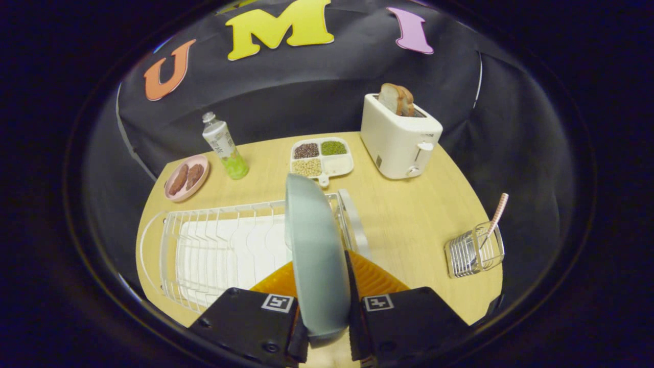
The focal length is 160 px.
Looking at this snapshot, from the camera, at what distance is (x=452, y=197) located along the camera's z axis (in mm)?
369

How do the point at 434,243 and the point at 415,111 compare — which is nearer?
the point at 434,243

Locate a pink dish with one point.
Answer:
(187, 177)

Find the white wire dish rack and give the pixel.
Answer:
(219, 245)

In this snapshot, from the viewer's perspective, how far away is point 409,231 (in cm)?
31.4

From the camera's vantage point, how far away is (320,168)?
419 millimetres

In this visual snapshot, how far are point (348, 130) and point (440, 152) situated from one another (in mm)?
384

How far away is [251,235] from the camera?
30.2cm

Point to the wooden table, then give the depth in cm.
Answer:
[409, 214], 34.0 cm

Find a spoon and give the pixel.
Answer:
[497, 212]

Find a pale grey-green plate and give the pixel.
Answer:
(314,250)

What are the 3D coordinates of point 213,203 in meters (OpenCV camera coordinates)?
(-0.320, 0.046, 0.360)

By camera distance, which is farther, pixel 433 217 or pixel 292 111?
pixel 292 111

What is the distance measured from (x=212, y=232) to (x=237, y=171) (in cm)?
20.3

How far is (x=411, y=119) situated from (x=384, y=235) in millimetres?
289

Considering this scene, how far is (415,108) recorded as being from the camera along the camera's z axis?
332mm

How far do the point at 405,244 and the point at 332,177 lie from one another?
252 millimetres

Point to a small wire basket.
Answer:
(474, 251)

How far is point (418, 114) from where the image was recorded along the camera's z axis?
0.327m

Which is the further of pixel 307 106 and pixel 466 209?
pixel 307 106

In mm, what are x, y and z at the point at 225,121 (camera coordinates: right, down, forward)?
(-428, -309, 506)

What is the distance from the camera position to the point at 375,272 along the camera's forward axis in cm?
9.9

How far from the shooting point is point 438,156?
486 mm
